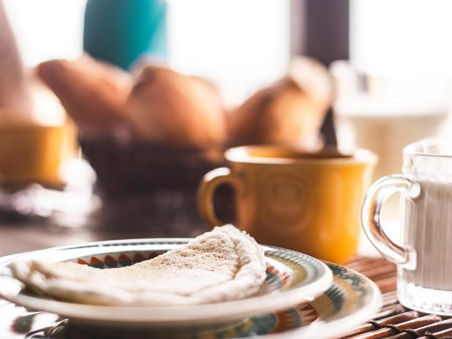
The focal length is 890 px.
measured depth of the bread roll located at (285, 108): 31.1 in.
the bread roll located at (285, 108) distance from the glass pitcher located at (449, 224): 12.3 in.
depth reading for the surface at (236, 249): 18.1 in.
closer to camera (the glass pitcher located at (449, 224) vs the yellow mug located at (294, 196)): The glass pitcher.
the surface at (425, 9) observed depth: 38.9 in.
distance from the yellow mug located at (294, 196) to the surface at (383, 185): 3.9 in.
